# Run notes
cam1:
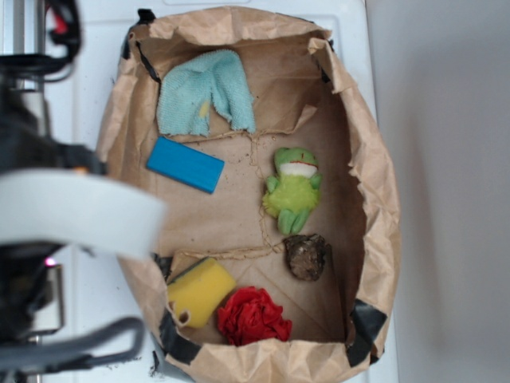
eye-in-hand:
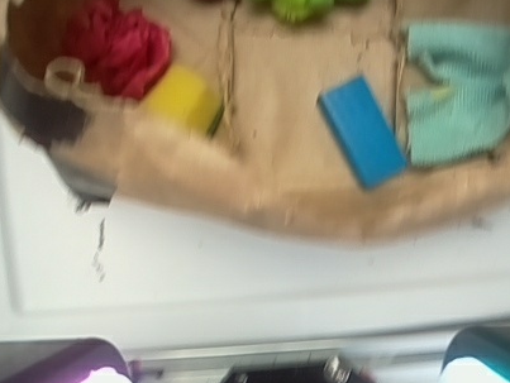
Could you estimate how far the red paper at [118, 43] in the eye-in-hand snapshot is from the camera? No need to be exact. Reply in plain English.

The red paper at [118, 43] in the eye-in-hand snapshot lies at roughly 22 centimetres from the camera.

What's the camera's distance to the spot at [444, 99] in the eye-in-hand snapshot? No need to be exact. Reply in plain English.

Measured from the camera, the spot at [444, 99] in the eye-in-hand snapshot is 25 centimetres away.

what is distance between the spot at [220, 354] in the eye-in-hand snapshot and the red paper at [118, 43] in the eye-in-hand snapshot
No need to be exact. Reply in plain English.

From the spot at [220, 354] in the eye-in-hand snapshot to the red paper at [118, 43] in the eye-in-hand snapshot it is 19 centimetres.

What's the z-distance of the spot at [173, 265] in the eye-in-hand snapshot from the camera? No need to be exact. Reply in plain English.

Along the camera's viewing axis, the spot at [173, 265] in the eye-in-hand snapshot is 27 centimetres out.

